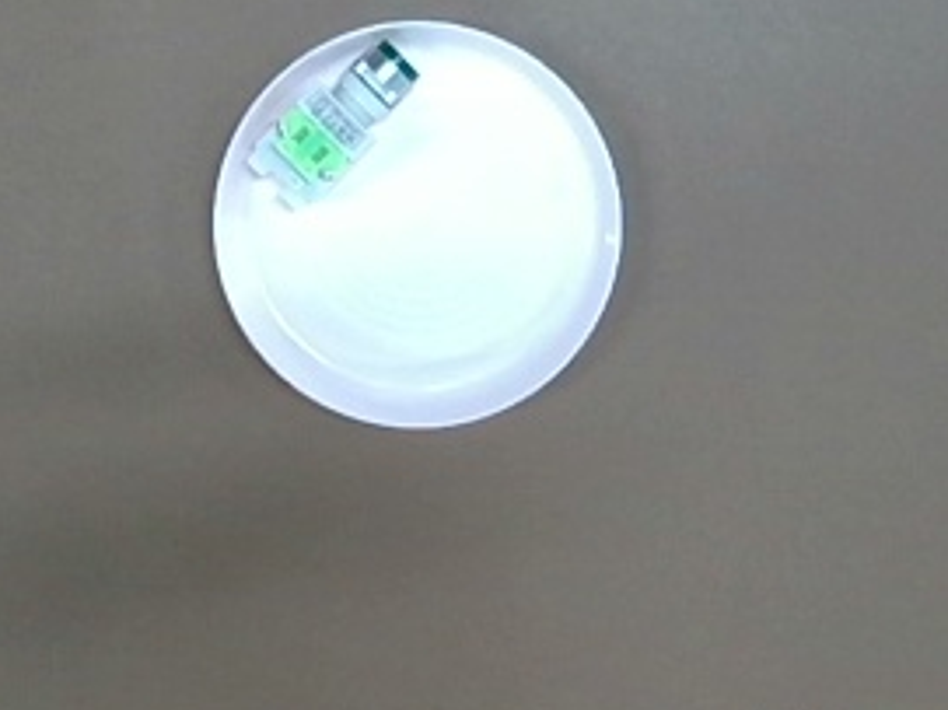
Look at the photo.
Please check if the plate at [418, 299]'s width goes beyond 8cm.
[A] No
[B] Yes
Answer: B
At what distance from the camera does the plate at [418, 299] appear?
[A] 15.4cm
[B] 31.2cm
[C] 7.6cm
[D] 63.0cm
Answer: D
